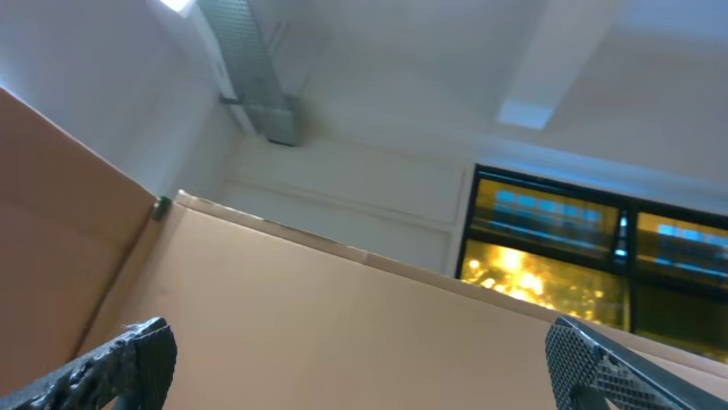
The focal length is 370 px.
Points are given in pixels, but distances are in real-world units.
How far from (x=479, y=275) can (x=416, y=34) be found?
5.248ft

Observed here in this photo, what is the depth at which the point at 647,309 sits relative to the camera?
2419 millimetres

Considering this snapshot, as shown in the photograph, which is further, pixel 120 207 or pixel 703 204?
pixel 703 204

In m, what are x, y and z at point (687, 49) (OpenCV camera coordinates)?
(1.681, -0.812, 1.902)

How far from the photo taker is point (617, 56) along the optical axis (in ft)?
6.584

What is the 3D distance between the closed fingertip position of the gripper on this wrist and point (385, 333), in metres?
0.790

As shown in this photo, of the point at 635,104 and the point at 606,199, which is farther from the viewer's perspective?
the point at 606,199

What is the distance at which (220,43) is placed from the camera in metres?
2.207

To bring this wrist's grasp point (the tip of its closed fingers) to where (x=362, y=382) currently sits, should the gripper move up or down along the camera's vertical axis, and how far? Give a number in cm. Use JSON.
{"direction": "down", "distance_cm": 35.0}

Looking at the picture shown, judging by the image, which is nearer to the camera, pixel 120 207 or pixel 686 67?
pixel 120 207

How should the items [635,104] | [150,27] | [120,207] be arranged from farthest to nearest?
[150,27] > [635,104] > [120,207]

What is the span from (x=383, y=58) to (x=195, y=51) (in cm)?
130.9

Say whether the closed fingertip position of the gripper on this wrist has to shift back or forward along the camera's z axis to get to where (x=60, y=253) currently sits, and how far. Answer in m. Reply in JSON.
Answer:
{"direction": "forward", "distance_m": 0.561}

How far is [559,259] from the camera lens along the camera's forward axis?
2546mm

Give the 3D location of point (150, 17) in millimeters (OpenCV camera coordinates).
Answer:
(-1389, -1220, 2372)

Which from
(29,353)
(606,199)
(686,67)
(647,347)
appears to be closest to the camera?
(29,353)

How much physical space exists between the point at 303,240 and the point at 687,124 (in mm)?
2494

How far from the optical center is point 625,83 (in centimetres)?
210.8

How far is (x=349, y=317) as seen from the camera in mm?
854

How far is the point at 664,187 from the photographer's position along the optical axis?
2.441m

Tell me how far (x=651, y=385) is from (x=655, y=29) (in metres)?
2.477

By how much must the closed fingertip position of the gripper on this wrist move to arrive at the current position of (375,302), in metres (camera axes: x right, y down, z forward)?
(0.027, 0.193, 0.771)

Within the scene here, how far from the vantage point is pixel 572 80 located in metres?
1.948

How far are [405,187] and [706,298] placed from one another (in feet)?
7.000

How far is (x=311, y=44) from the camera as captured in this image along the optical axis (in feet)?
8.203

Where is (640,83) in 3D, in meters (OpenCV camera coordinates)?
(1.580, -0.697, 2.086)

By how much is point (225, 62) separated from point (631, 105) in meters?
2.503
